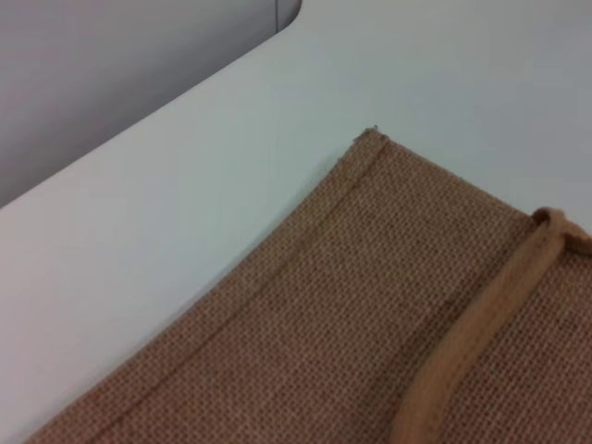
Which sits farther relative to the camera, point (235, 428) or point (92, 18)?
point (92, 18)

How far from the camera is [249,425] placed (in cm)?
22.5

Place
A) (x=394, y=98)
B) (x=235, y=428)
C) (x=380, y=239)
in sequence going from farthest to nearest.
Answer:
(x=394, y=98) → (x=380, y=239) → (x=235, y=428)

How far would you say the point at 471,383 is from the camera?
9.06 inches

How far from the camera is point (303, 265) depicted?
0.867 ft

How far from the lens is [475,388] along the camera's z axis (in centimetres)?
22.9

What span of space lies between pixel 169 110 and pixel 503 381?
0.221 metres

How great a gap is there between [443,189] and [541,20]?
0.478ft

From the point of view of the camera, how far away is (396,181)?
0.960 ft

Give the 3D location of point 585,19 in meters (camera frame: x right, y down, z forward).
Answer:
(0.178, -0.124, 0.343)

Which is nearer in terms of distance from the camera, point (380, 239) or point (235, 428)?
point (235, 428)

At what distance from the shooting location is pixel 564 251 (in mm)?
265

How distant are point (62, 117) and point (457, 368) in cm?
23.7

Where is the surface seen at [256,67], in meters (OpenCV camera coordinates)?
(-0.020, -0.095, 0.341)

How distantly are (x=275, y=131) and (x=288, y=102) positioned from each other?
0.024m

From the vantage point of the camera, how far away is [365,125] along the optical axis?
319 mm

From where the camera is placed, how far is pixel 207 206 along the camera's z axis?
288 millimetres

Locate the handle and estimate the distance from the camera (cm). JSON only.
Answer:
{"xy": [481, 324], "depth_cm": 24.1}
